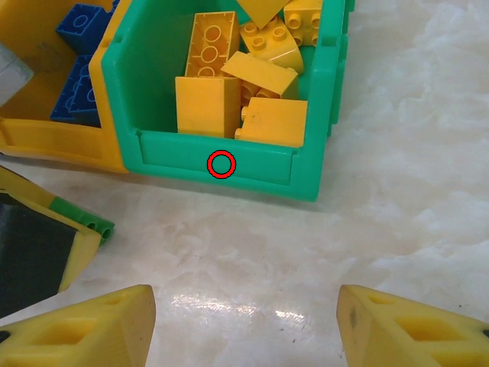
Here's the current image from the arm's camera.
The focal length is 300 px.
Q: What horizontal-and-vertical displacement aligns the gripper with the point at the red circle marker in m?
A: Left: 0.013 m, up: 0.010 m.
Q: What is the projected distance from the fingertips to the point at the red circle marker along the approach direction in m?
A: ~0.089 m.
